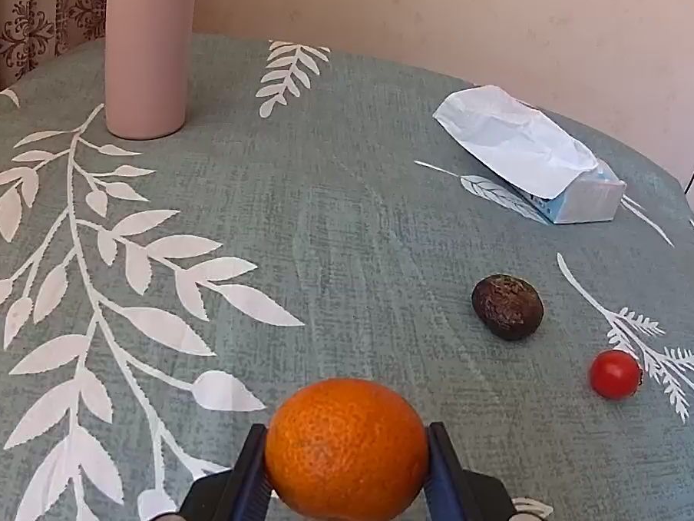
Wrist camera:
If the gripper were directly over the orange at pixel x=345, y=454 but should be over the dark wrinkled fruit at pixel x=507, y=305, which way should it shift to correct the error, left or right?
right
Which side of the dark wrinkled fruit at pixel x=507, y=305, left or right from the camera's view, can a gripper come in from sideways with no risk of bumping the orange at pixel x=345, y=454?
right
If the picture were mirrored top-to-bottom, would the dark wrinkled fruit at pixel x=507, y=305 then sit nearer the top edge than the orange at pixel x=345, y=454?
no
Suppose a sound pulse were emitted from the camera. Which would it hit later, the orange at pixel x=345, y=454 or the dark wrinkled fruit at pixel x=507, y=305?
the dark wrinkled fruit
